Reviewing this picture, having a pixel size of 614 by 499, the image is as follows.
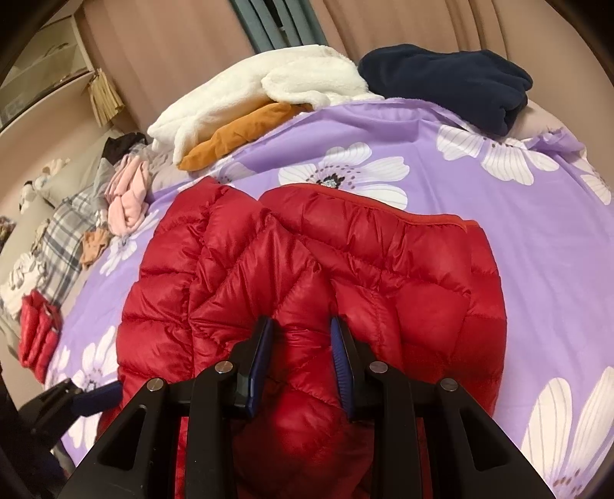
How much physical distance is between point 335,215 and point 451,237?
0.07 metres

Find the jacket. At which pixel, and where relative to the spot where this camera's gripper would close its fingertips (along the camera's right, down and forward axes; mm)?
(345,268), offset (20, -34, 0)

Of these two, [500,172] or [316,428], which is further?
[500,172]

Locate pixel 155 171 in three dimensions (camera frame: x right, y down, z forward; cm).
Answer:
(-55.1, -34.0, 69.0)

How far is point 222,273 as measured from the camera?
120 mm

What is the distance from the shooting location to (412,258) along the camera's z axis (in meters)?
0.12

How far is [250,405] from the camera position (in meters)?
0.06

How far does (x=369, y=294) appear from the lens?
0.390 feet

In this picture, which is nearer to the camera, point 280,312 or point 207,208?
point 280,312

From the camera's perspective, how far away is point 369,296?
118 mm

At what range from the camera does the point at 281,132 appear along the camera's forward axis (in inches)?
15.52

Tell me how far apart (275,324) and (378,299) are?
0.05m

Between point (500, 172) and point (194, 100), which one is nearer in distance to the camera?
point (500, 172)

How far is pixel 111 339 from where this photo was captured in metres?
0.29

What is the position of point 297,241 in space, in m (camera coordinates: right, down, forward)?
(-0.005, -0.012, 0.129)

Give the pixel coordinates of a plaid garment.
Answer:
(65, 230)

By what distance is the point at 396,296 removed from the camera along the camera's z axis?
11.9 centimetres

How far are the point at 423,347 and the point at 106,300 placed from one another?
1.895ft

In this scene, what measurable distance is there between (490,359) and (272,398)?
10.9cm
